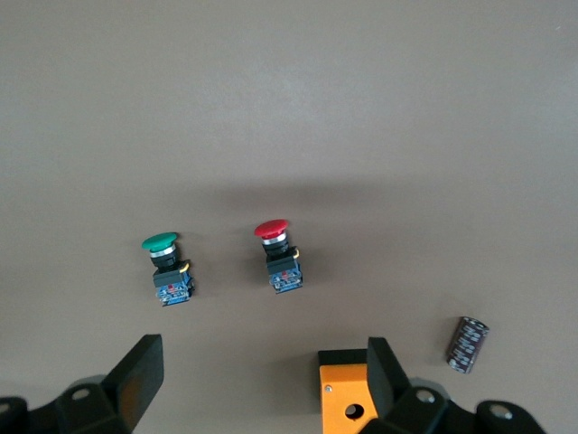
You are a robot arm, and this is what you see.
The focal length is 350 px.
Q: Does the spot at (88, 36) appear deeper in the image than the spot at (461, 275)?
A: Nope.
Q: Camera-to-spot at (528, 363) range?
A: 45 cm.
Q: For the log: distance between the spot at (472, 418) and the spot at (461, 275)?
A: 36 cm.
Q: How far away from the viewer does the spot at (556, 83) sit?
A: 38 cm.
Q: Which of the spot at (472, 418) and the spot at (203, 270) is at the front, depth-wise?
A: The spot at (472, 418).
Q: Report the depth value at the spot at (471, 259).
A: 42 cm.
